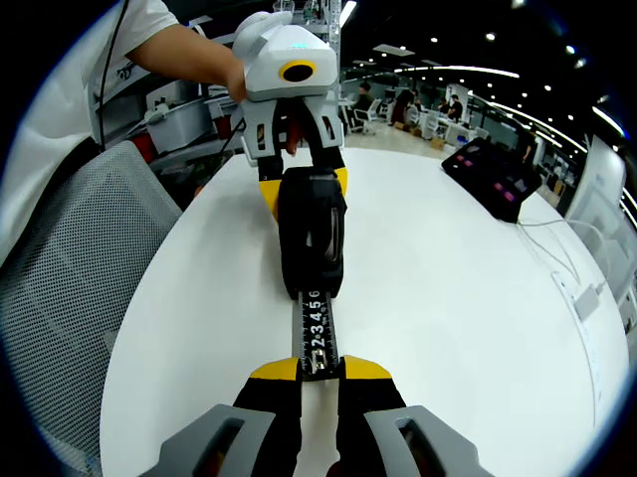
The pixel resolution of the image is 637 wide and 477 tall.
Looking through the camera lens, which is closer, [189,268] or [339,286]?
[339,286]

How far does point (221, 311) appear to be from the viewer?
0.16m

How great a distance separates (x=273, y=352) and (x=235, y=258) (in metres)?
0.11

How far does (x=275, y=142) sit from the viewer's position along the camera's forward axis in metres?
0.17

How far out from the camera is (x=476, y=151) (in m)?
0.35

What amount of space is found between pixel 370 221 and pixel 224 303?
0.634 feet

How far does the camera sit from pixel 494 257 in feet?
0.68

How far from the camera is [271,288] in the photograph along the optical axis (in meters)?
0.18

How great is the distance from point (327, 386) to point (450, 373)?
93mm

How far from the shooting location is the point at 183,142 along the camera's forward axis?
3.229 ft

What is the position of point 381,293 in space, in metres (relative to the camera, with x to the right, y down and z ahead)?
(0.053, 0.036, 0.177)

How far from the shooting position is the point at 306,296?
0.514 feet

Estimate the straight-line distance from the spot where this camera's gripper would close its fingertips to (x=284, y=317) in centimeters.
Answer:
4.9

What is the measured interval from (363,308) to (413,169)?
381mm

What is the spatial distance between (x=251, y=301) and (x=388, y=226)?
0.595 feet

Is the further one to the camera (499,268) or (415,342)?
(499,268)

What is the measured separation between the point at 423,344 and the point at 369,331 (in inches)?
1.78

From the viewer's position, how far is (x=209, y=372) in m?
0.12

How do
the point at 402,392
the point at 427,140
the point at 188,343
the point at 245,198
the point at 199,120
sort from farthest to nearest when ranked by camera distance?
the point at 427,140
the point at 199,120
the point at 245,198
the point at 188,343
the point at 402,392

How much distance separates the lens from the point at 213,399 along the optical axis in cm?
10.3

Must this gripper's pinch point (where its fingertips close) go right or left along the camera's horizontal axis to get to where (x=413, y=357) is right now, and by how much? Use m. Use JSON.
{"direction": "right", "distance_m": 0.065}

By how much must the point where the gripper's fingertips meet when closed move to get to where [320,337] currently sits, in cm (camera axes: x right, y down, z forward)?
(-0.4, -0.8, 0.0)

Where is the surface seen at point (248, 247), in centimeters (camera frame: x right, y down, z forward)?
(-8.0, -0.5, 22.3)

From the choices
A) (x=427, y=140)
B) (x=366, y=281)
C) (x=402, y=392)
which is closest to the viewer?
(x=402, y=392)

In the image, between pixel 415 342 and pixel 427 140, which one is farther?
pixel 427 140

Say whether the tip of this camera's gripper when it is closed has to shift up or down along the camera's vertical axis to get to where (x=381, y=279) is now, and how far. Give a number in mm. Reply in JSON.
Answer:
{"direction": "up", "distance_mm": 36}

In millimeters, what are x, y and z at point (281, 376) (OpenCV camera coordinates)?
(-17, 54, 79)
